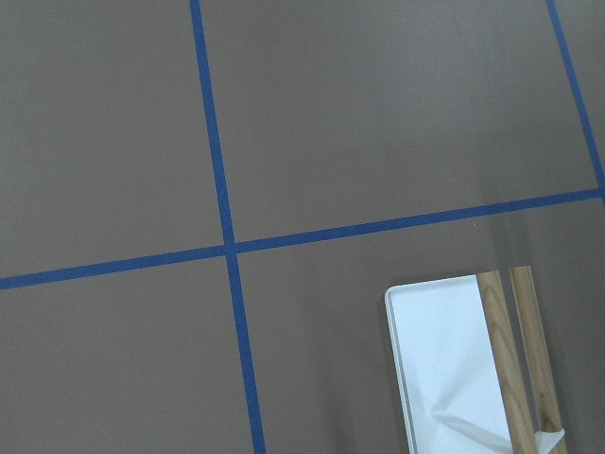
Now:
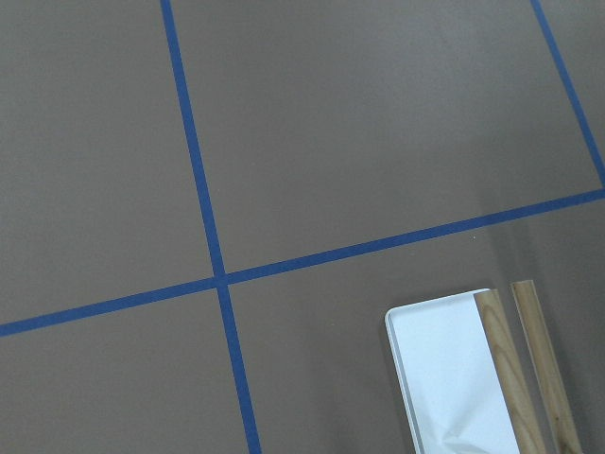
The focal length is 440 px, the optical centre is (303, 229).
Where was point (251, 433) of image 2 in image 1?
[252, 395]
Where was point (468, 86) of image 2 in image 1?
[479, 79]
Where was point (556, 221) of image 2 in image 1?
[552, 215]
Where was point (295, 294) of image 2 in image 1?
[301, 267]
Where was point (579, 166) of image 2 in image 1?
[579, 165]
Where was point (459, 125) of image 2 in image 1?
[469, 116]
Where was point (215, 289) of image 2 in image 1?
[224, 257]
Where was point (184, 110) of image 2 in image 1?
[203, 80]
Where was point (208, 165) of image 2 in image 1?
[224, 136]
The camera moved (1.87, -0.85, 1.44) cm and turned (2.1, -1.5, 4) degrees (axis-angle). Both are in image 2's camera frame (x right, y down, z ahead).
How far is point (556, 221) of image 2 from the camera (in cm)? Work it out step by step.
Same point in image 1: (552, 215)
Lens distortion: small
With the camera's turn undone = (552, 215) rotated by (-2.1, 1.5, -4) degrees = (566, 213)
Shift in x = 566 - 556 = 10 px
Pixels from centre = 566 - 303 = 263 px
Depth = (focal length * move right - pixels from centre * move ahead) / shift = (440 * 1.87 - 263 * 1.44) / 10 = (822.8 - 378.72) / 10 = 444.08 / 10 = 44.4 cm
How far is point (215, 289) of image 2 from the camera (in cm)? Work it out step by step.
Same point in image 1: (224, 257)
Lens distortion: small
With the camera's turn undone = (224, 257) rotated by (-2.1, 1.5, -4) degrees = (238, 278)
Shift in x = 238 - 215 = 23 px
Pixels from centre = 238 - 303 = -65 px
Depth = (focal length * move right - pixels from centre * move ahead) / shift = (440 * 1.87 - (-65) * 1.44) / 23 = (822.8 - (-93.6)) / 23 = 916.4 / 23 = 39.8 cm
